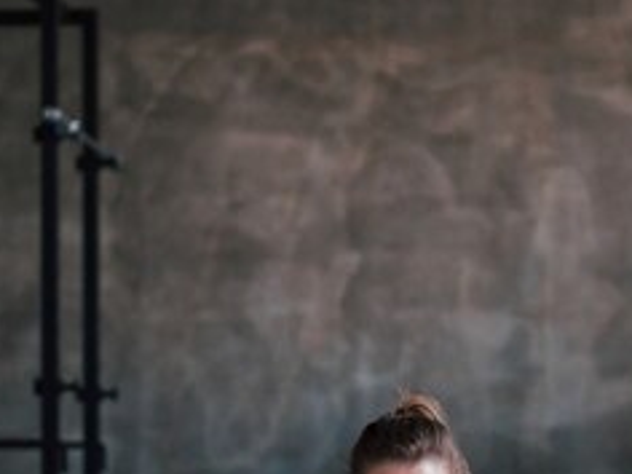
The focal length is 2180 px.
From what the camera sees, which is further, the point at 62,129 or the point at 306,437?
the point at 306,437

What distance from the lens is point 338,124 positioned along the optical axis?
10905 millimetres

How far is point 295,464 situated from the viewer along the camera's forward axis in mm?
10775

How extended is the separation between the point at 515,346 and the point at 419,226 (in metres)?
0.77

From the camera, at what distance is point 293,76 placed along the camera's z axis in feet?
35.9

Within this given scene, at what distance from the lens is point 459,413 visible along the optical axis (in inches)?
424

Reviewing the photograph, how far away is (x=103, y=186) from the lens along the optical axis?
10959 millimetres

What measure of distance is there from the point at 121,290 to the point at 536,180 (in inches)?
84.0

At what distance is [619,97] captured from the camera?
10857 millimetres

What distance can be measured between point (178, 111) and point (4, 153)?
0.89m

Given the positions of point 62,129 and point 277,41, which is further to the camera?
point 277,41

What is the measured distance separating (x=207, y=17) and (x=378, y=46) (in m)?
0.87

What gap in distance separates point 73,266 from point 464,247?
194 cm

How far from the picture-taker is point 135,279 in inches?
429

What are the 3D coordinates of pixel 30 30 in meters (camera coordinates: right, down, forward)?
(-1.44, -1.04, 11.15)

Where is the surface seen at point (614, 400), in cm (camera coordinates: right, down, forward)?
(148, 81, 1073)

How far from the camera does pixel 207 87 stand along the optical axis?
1098cm

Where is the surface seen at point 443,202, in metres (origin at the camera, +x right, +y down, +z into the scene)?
(0.63, -0.17, 10.86)

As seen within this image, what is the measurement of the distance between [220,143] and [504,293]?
1600 mm

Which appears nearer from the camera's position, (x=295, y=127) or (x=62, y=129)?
(x=62, y=129)

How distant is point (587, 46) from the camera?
10.9 meters
